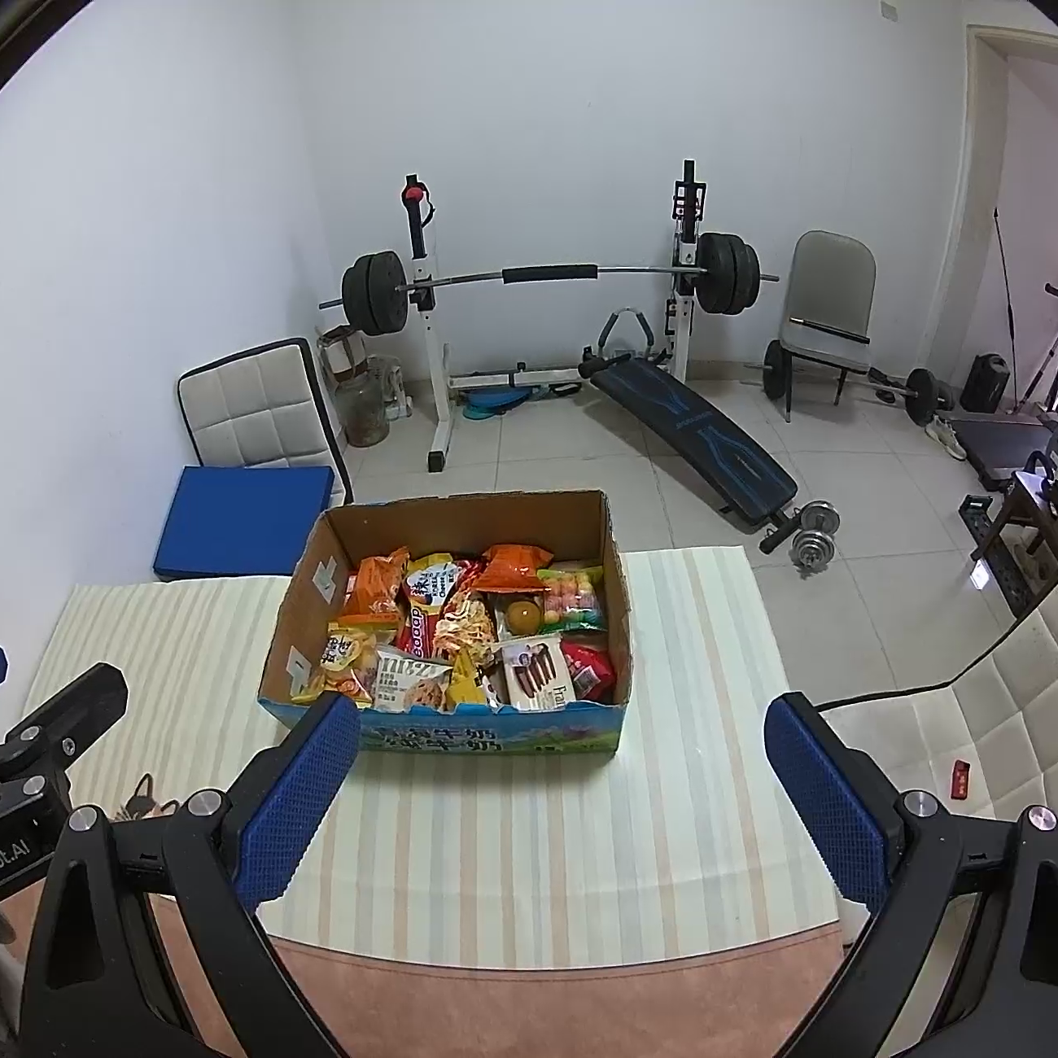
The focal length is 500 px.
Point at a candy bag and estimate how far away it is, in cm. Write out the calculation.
Pixel: (371, 604)
Opposite edges: (369, 624), (377, 556)
Size in the image = √((377 - 369)² + (624 - 556)²) = 68 px
Actual size ≈ 7.5 cm
Depth = focal length · actual size / size in the image = 500 · 7.5 / 68 = 55.1 cm
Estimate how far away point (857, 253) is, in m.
1.482
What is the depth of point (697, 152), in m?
1.349
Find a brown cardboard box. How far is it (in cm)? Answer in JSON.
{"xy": [566, 523], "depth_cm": 54.6}
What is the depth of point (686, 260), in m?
1.509
